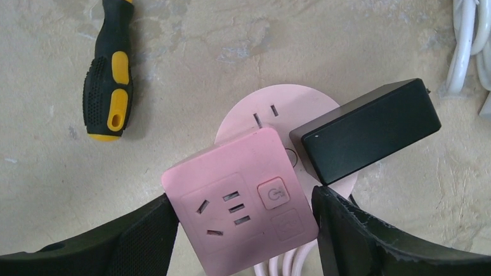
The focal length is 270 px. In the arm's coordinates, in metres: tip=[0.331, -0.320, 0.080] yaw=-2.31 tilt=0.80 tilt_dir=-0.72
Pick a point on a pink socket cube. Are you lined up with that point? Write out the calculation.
Pink socket cube: pixel (236, 194)
Going straight down, the gripper lands at: (250, 190)
Offset right in the picture ≈ -0.005 m
Offset up in the picture ≈ 0.004 m
Picture right, in the arm's axes = (cos(yaw), sin(yaw)) = (cos(-2.31), sin(-2.31)) = (-0.674, -0.739)
Picture up, in the arm's axes = (-sin(yaw), cos(yaw)) = (0.739, -0.674)
Move = offset right × picture right + offset up × picture up = -0.005 × (-0.674, -0.739) + 0.004 × (0.739, -0.674) = (0.006, 0.001) m
New position = tip + move = (0.331, -0.320) + (0.006, 0.001) = (0.337, -0.319) m
Length of the move = √(0.006² + 0.001²) = 0.006 m
Lined up (within 0.02 m)? 0.006 < 0.02, so yes
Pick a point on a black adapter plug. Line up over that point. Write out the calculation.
Black adapter plug: pixel (389, 118)
Going straight down, the gripper lands at: (250, 190)
Offset right in the picture ≈ 0.070 m
Offset up in the picture ≈ 0.039 m
Picture right, in the arm's axes = (cos(yaw), sin(yaw)) = (cos(-2.31), sin(-2.31)) = (-0.674, -0.739)
Picture up, in the arm's axes = (-sin(yaw), cos(yaw)) = (0.739, -0.674)
Move = offset right × picture right + offset up × picture up = 0.070 × (-0.674, -0.739) + 0.039 × (0.739, -0.674) = (-0.018, -0.078) m
New position = tip + move = (0.331, -0.320) + (-0.018, -0.078) = (0.313, -0.398) m
Length of the move = √((-0.018)² + (-0.078)²) = 0.080 m
Lined up before the move (within 0.02 m)? 0.080 ≥ 0.02, so no
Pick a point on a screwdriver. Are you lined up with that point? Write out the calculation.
Screwdriver: pixel (107, 96)
Going straight down, the gripper lands at: (250, 190)
Offset right in the picture ≈ -0.097 m
Offset up in the picture ≈ 0.055 m
Picture right, in the arm's axes = (cos(yaw), sin(yaw)) = (cos(-2.31), sin(-2.31)) = (-0.674, -0.739)
Picture up, in the arm's axes = (-sin(yaw), cos(yaw)) = (0.739, -0.674)
Move = offset right × picture right + offset up × picture up = -0.097 × (-0.674, -0.739) + 0.055 × (0.739, -0.674) = (0.106, 0.035) m
New position = tip + move = (0.331, -0.320) + (0.106, 0.035) = (0.437, -0.285) m
Length of the move = √(0.106² + 0.035²) = 0.112 m
Lined up (within 0.02 m)? 0.112 ≥ 0.02, so no
